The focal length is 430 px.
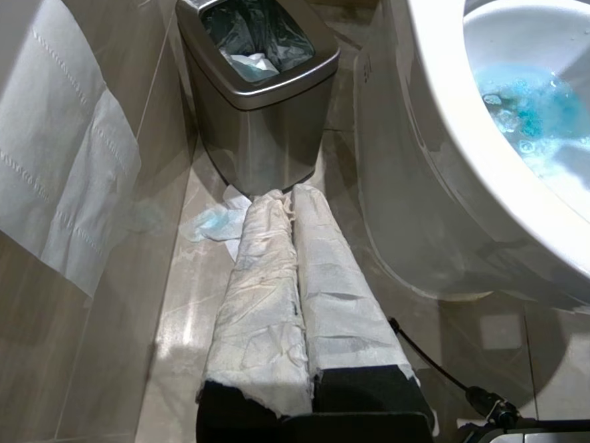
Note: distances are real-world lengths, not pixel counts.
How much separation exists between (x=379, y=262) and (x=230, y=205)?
0.982ft

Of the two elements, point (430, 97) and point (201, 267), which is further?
point (201, 267)

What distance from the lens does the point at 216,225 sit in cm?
77.7

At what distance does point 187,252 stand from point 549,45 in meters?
0.638

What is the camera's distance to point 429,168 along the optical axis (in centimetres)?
47.8

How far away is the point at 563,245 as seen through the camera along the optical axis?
0.354 m

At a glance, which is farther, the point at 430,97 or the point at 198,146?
the point at 198,146

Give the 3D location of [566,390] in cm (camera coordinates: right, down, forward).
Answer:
(44.7, 28.2, 73.2)

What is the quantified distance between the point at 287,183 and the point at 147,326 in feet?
1.186

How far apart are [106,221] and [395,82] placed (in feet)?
1.460

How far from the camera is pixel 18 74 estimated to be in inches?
6.14

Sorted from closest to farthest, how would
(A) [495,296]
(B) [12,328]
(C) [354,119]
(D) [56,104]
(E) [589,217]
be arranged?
(D) [56,104] < (B) [12,328] < (E) [589,217] < (A) [495,296] < (C) [354,119]

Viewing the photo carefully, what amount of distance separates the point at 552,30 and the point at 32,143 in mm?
647

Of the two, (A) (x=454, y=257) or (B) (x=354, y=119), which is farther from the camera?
(B) (x=354, y=119)

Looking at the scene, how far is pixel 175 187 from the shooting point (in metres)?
0.733

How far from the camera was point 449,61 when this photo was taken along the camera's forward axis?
434mm

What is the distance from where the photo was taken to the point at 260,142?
64.3cm

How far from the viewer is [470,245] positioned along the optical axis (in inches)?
20.59

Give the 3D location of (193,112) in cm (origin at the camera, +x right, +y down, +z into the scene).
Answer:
(-21.1, -22.3, 82.0)

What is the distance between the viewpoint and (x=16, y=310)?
300 millimetres

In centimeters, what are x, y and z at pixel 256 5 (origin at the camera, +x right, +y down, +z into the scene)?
(-6.4, -34.2, 64.8)

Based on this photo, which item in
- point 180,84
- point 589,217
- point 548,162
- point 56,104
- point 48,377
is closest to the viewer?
point 56,104

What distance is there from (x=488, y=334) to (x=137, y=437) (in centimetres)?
61.3
